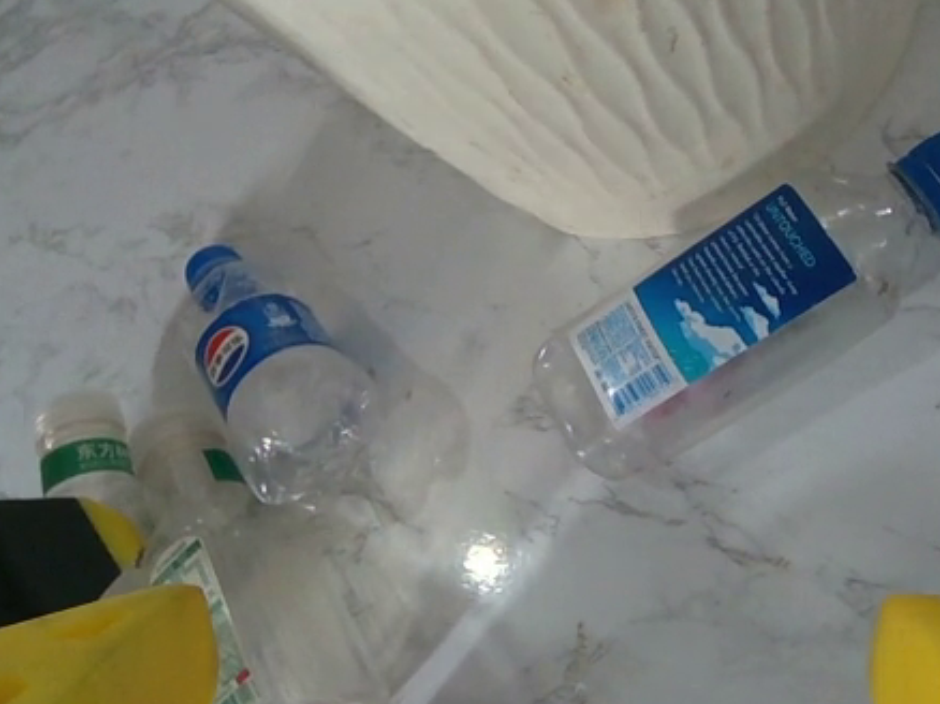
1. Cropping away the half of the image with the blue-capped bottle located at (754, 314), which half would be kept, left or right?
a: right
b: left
b
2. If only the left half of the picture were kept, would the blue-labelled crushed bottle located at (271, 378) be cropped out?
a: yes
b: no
b
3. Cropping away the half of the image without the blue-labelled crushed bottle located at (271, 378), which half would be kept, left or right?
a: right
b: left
b
